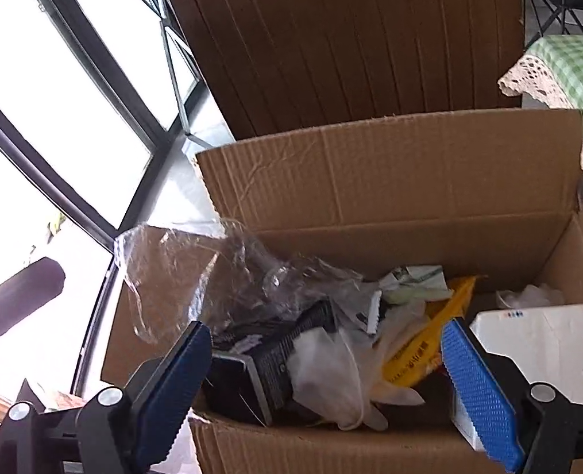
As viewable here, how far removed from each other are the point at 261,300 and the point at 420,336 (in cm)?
14.4

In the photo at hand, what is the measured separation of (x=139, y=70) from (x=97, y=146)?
1.629 feet

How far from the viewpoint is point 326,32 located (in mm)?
342

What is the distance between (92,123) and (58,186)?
36.2 cm

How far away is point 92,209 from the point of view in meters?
1.374

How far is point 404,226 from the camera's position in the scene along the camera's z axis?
0.850ft

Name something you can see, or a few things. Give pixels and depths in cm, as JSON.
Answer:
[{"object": "box", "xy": [388, 193], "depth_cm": 24.8}]

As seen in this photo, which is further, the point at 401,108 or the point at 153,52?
the point at 153,52

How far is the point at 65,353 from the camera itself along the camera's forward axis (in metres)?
1.294

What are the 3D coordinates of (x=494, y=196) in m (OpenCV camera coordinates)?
(0.143, -0.028, 0.220)

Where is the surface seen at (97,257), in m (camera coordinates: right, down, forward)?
(-0.921, 0.099, 1.499)

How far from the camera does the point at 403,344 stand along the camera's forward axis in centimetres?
29.2

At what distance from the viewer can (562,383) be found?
121 mm

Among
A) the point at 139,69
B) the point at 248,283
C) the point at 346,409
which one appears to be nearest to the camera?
the point at 346,409

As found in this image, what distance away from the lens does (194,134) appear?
1.798m

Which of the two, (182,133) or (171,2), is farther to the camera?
(182,133)

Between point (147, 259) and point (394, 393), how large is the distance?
0.236m

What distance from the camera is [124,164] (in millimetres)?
1572
